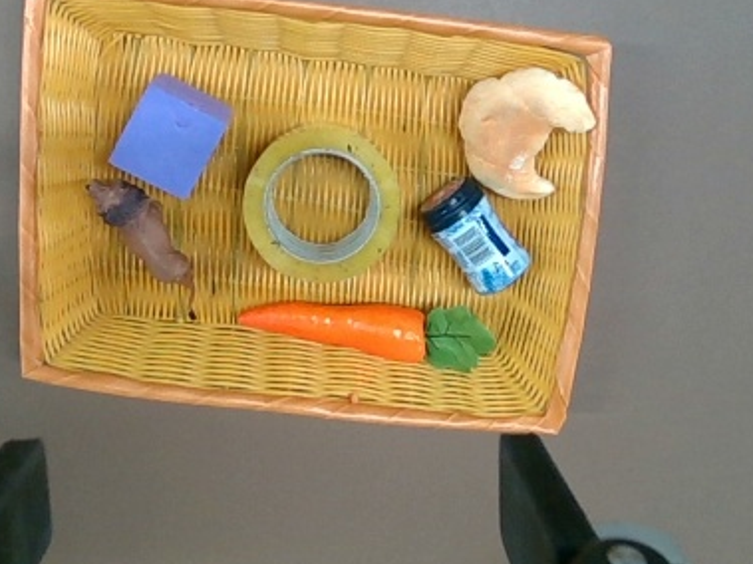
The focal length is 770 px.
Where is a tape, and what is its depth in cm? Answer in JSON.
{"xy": [263, 205], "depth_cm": 54.3}
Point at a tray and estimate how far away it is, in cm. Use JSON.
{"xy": [293, 8], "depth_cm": 50.5}
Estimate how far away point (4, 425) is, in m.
0.610
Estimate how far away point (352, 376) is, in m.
0.571
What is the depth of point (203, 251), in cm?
59.2
